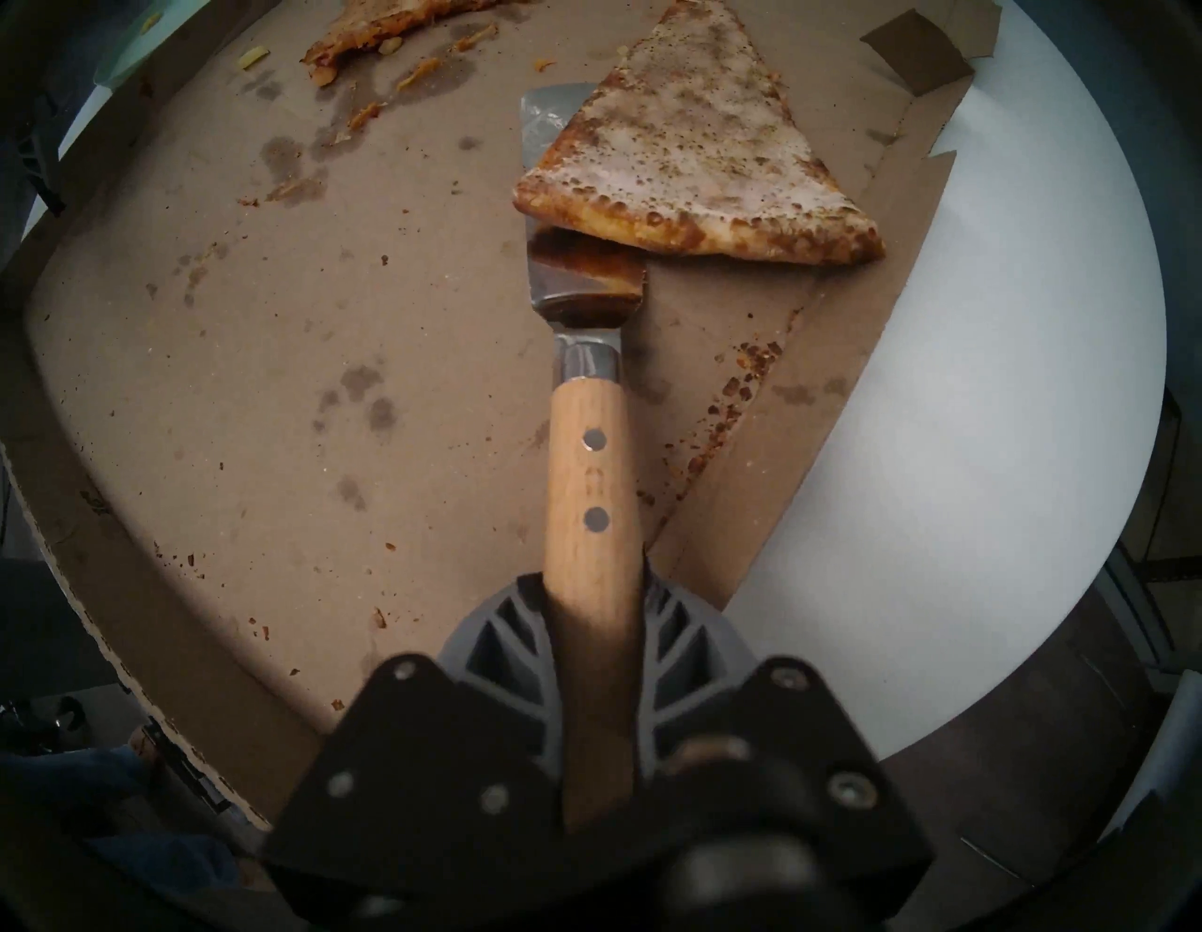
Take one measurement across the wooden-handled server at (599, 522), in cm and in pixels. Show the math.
Real span ≈ 2.1 cm
Endpoints: (546, 525), (639, 521)
Span in pixels = √((639 − 546)² + (525 − 521)²) = 93 px
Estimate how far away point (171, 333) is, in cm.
17.9
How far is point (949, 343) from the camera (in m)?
0.17
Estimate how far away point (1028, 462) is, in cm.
16.3
